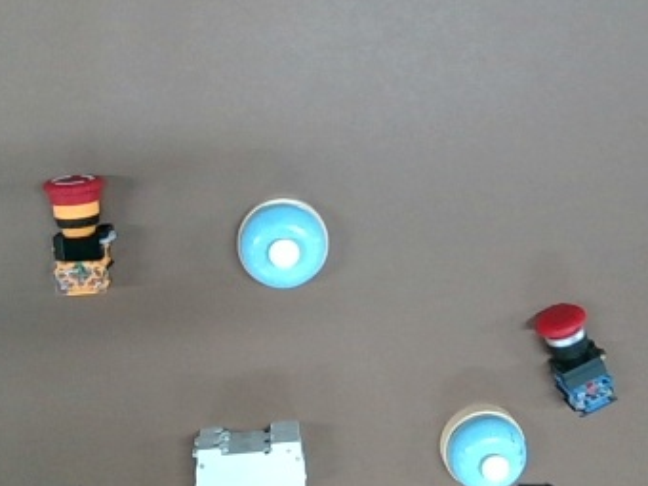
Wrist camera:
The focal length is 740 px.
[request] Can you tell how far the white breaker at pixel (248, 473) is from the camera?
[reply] 0.527m
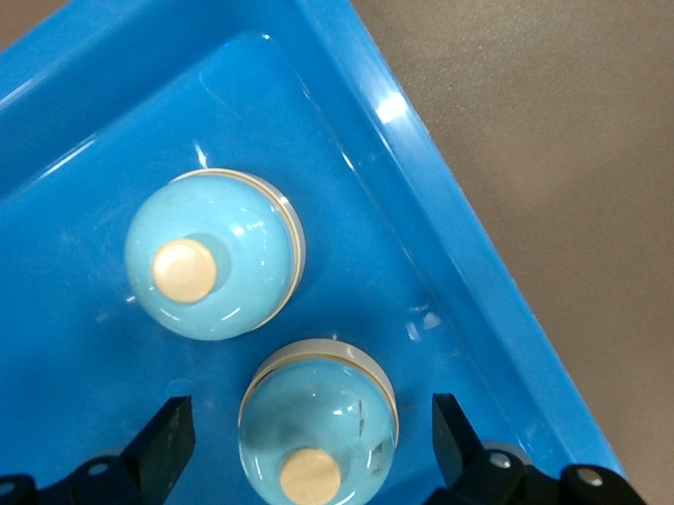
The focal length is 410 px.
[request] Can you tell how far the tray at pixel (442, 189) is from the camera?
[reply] 0.133m
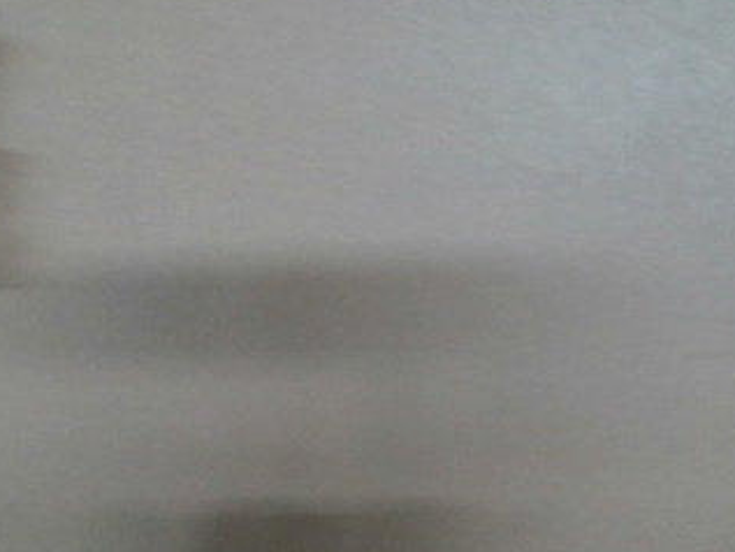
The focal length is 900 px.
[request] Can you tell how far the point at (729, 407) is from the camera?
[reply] 0.267m
